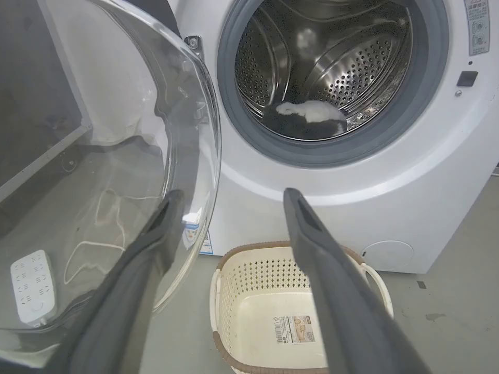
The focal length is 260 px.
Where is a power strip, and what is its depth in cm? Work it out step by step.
Location: (34, 285)
Endpoints: (14, 291), (53, 283)
Span in the image = √((53 - 14)² + (291 - 283)²) = 40 px
Actual span ≈ 10.4 cm
Distance = focal length · actual span / span in the image = 260 · 10.4 / 40 = 67.6 cm
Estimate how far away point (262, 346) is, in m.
0.516
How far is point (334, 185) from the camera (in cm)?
50.1
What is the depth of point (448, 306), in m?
0.560
